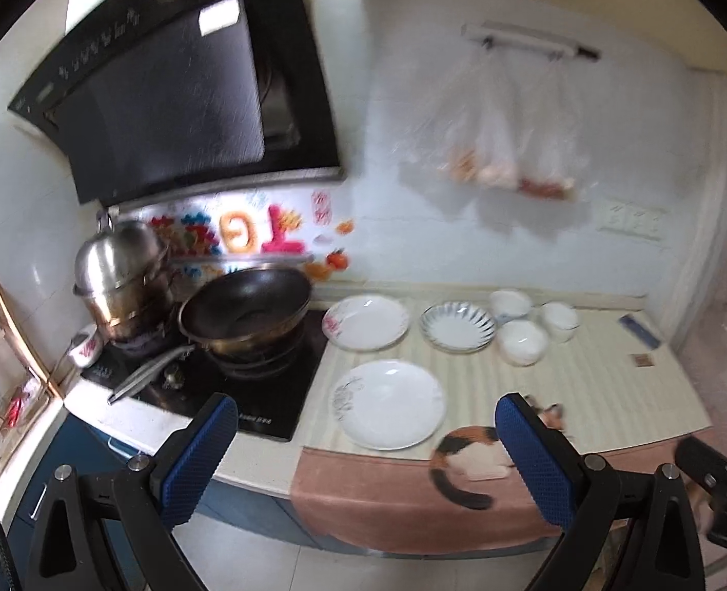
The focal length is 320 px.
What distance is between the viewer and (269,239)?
32.19 inches

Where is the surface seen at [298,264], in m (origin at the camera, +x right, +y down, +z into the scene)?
(-0.180, -0.086, 0.851)

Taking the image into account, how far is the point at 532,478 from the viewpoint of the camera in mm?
78

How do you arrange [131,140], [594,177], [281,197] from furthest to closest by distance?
[281,197] > [594,177] > [131,140]

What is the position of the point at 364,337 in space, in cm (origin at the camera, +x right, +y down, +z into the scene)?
(0.1, 9.8, 73.1)

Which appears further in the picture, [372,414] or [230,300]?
[230,300]

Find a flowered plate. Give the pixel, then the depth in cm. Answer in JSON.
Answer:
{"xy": [366, 322], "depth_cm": 77.7}

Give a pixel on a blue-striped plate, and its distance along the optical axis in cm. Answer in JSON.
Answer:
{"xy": [458, 324], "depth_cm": 74.7}

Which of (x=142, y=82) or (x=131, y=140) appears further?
(x=131, y=140)

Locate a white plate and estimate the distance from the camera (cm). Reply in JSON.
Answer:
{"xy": [389, 404], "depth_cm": 56.0}

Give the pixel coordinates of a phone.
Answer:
[637,329]

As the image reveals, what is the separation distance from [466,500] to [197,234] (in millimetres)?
942

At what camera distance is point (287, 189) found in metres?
0.730

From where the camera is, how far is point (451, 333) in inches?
28.52

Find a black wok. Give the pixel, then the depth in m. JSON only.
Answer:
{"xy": [248, 311], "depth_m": 0.714}

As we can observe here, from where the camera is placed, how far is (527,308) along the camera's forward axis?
684 mm

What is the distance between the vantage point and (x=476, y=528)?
15.51 inches

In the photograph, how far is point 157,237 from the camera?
0.688 meters

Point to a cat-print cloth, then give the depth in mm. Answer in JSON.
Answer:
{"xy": [466, 462], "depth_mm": 441}

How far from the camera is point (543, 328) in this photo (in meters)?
0.699

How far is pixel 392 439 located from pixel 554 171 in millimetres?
604

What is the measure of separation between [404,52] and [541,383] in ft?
2.469

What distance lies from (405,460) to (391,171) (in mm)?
590
